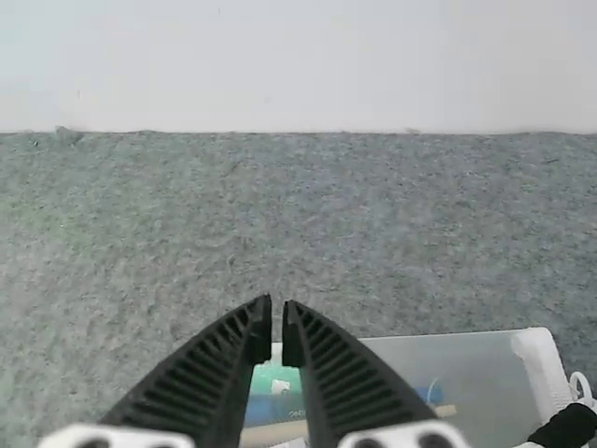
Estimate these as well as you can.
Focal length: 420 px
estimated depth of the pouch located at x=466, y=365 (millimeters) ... 285
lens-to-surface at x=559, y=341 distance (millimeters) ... 287
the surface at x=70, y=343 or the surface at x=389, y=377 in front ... surface at x=389, y=377
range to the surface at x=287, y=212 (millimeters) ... 406
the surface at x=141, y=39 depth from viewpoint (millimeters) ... 448
